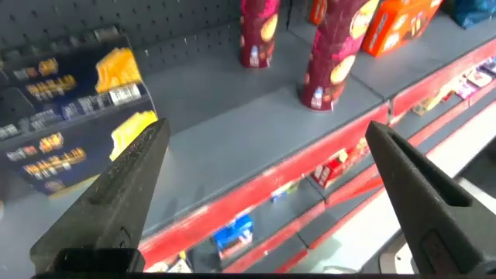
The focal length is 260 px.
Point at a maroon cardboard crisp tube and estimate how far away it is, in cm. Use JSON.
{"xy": [343, 26], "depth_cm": 31.9}
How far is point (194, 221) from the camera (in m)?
0.319
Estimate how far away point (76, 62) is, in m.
0.363
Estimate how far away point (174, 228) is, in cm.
30.7
